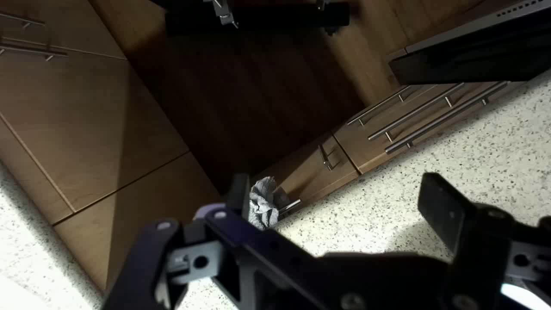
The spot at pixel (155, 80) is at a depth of 122.5 centimetres.
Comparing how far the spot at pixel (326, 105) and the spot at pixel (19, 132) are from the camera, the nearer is the spot at pixel (19, 132).
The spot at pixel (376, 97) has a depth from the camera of 120.8 centimetres.
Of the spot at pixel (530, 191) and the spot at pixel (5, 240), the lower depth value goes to the spot at pixel (530, 191).
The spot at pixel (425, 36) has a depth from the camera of 116.5 centimetres.
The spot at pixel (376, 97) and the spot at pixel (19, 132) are 107.4 centimetres apart.
